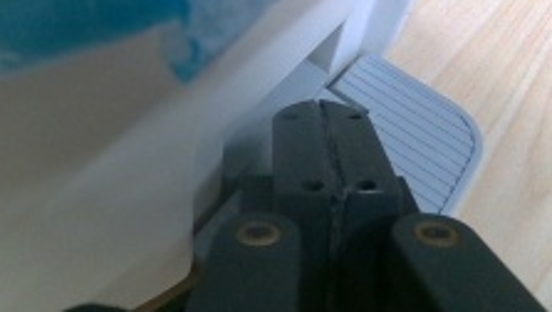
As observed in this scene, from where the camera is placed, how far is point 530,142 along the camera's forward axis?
0.479 ft

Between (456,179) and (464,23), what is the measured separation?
0.235 feet

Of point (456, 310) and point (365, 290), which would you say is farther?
point (365, 290)

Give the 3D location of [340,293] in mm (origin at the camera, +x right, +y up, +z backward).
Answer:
(9, -20, -81)

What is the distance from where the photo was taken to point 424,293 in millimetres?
61

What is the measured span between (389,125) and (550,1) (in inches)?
3.85

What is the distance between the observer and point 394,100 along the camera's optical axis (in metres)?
0.131

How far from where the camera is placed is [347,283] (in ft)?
0.263

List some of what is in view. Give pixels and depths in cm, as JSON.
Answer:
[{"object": "ribbed pedal", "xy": [414, 134], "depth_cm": 12.5}]

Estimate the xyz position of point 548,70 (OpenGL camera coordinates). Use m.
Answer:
(0.082, 0.026, -0.161)

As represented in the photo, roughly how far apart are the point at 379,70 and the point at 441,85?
0.089 ft

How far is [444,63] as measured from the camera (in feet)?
0.523

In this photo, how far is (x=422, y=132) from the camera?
0.126 m

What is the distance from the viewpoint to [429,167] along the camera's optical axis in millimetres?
119

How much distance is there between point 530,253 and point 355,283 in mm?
68

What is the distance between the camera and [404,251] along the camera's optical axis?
0.220ft
